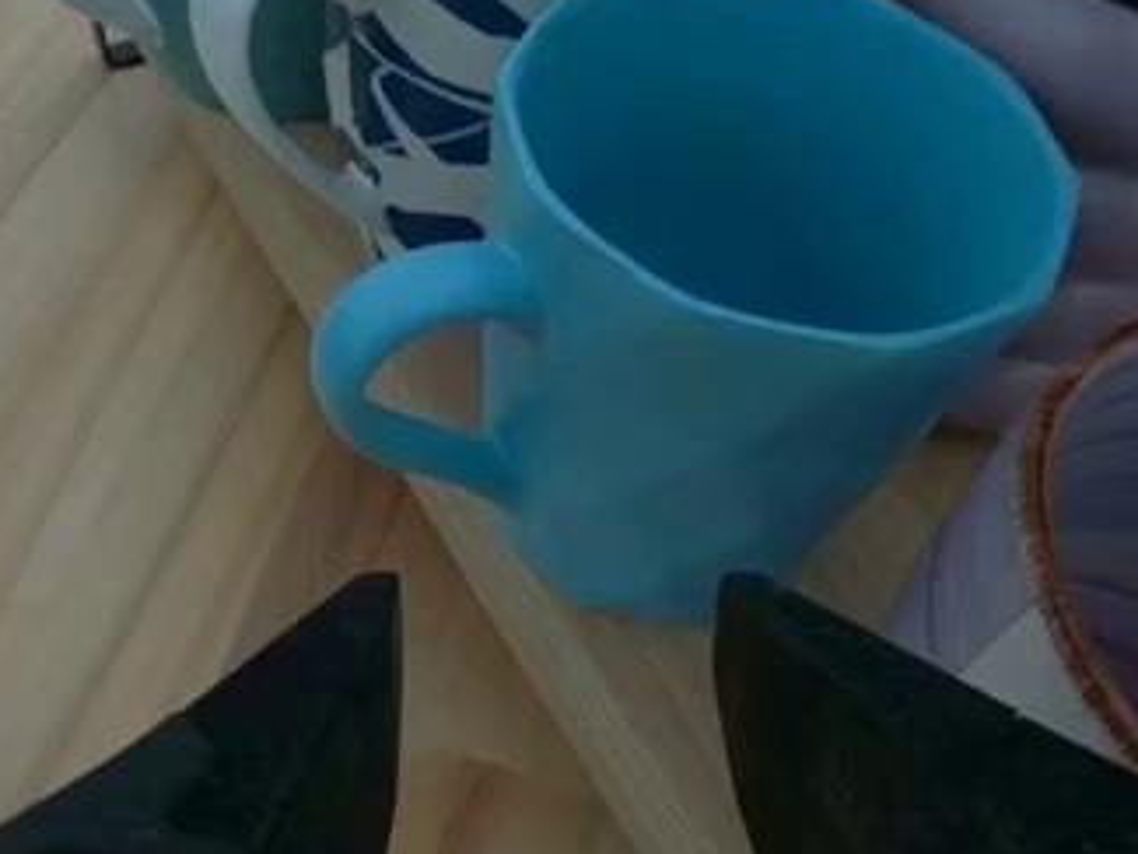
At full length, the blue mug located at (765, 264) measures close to 117 millimetres.
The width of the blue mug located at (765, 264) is 77 millimetres.
